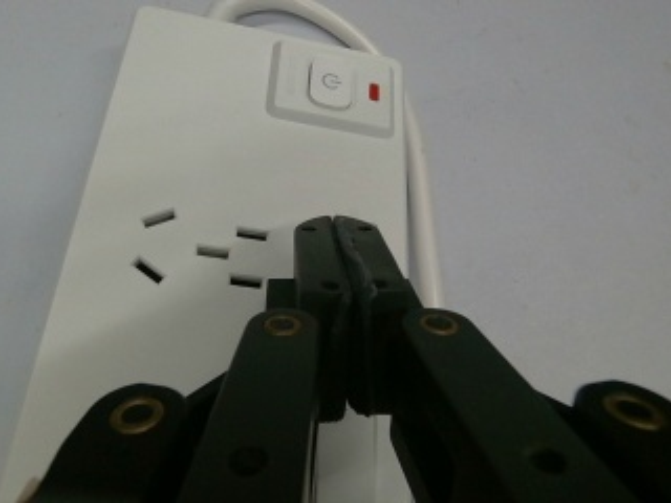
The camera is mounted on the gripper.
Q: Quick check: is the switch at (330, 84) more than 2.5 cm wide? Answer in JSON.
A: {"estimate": false}
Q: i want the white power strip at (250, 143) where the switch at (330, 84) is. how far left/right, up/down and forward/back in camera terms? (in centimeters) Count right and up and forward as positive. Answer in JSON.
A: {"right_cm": 2.2, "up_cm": 2.0, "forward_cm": 0.9}
